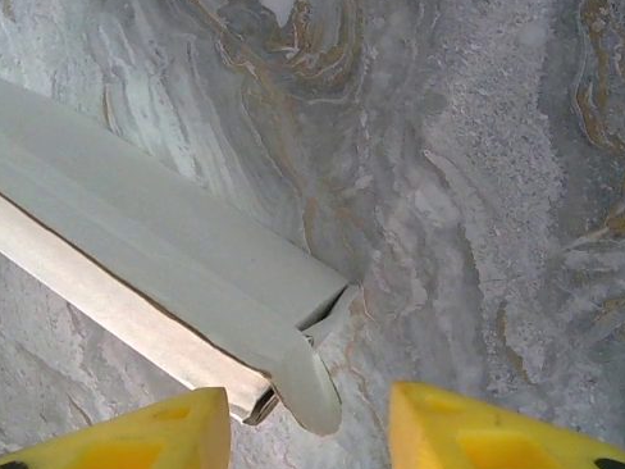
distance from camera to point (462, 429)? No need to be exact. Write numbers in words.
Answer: Seven centimetres.
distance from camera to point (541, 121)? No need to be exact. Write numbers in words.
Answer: Twenty-three centimetres.
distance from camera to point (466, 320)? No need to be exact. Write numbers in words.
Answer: Twenty-four centimetres.
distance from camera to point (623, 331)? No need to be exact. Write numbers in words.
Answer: Twenty-three centimetres.
